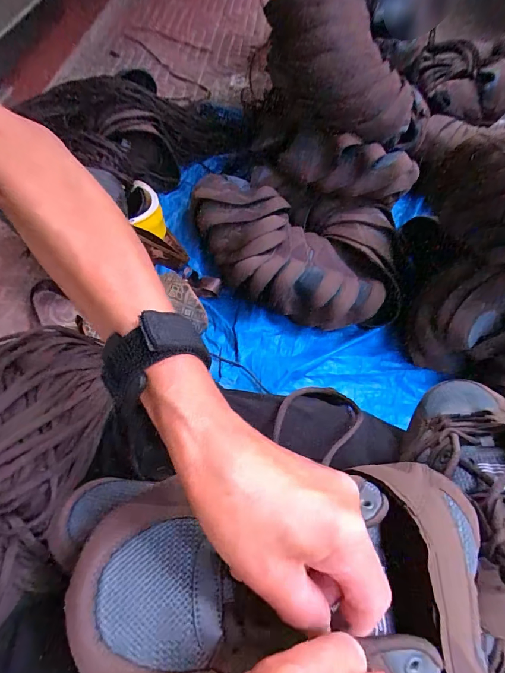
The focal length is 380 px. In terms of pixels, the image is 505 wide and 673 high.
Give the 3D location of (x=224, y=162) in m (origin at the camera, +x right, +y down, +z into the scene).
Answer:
(-0.076, -0.479, 1.036)

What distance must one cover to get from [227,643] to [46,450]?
176 millimetres

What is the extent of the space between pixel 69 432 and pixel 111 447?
0.04 meters

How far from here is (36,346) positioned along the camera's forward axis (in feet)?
1.11

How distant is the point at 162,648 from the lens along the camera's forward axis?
18.4 centimetres

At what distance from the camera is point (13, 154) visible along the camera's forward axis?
0.20 meters

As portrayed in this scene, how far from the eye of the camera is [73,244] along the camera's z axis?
190mm

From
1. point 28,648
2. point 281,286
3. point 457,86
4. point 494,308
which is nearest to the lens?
point 28,648

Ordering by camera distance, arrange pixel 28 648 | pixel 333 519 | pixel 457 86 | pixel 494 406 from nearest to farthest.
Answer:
1. pixel 333 519
2. pixel 28 648
3. pixel 494 406
4. pixel 457 86

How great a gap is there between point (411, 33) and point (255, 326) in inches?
27.23

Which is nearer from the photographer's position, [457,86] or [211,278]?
[211,278]

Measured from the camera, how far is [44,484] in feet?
0.87

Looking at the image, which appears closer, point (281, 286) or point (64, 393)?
point (64, 393)

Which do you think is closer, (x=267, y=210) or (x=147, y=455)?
(x=147, y=455)

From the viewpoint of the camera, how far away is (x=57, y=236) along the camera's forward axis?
190mm

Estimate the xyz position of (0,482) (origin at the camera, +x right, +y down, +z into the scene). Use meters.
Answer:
(-0.167, 0.097, 0.249)

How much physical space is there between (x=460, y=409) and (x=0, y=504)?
399 mm

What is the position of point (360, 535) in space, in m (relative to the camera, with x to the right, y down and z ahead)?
(0.045, 0.084, 0.158)

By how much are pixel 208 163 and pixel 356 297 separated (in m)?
0.62

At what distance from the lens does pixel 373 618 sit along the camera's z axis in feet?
0.55

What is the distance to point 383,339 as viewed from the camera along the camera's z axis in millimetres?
775

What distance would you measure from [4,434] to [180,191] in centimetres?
85.8

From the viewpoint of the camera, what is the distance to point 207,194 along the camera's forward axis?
0.83 meters
